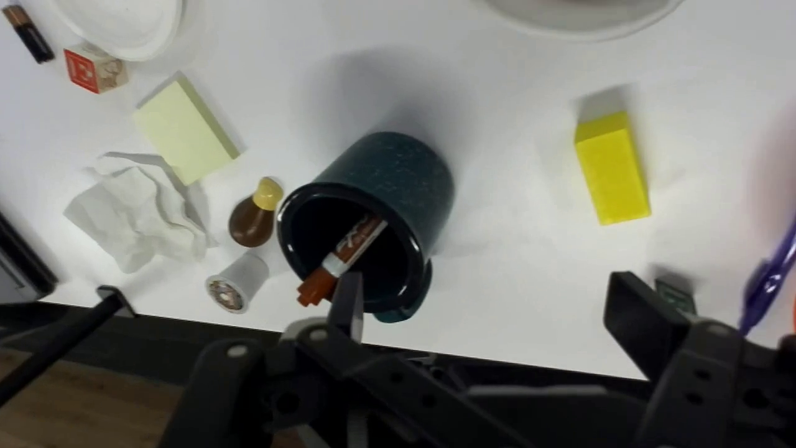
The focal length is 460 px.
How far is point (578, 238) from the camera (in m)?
0.33
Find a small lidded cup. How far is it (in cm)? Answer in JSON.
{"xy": [240, 280], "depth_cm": 44.4}
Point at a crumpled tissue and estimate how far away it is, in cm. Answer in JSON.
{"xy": [134, 214], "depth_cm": 48.4}
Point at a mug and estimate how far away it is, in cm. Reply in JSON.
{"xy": [404, 175], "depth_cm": 29.0}
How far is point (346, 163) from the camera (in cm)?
29.5
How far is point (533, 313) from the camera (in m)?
0.38
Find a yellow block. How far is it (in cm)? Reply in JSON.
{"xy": [612, 173], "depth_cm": 26.6}
